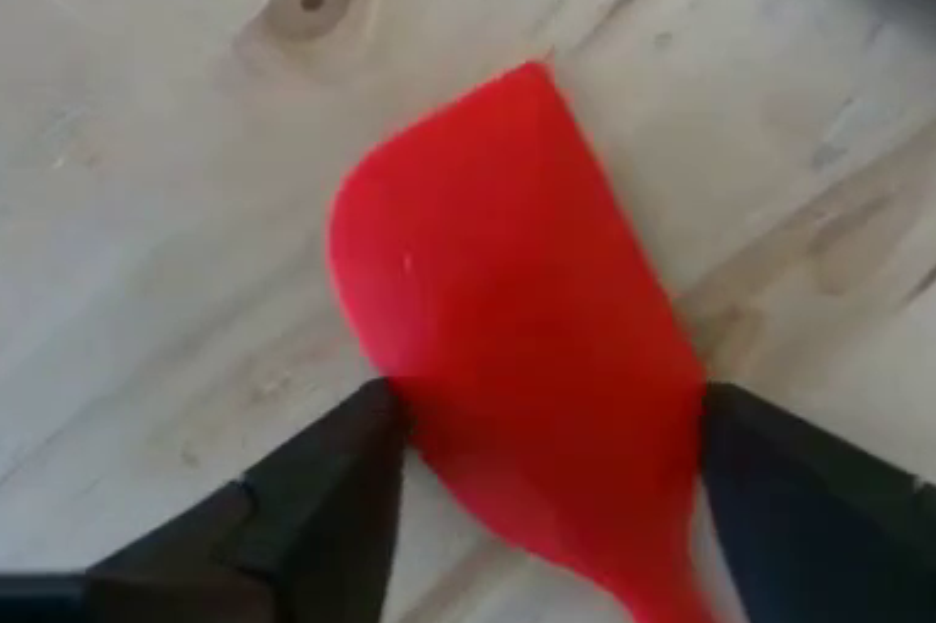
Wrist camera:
Input: Would you be wrong to say the handle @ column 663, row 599 is in neither the centre nor the right of the picture?
Output: yes
Input: If the robot turned its wrist camera as little as possible so that the handle just slipped out of view, would it turn left or right?
Output: left
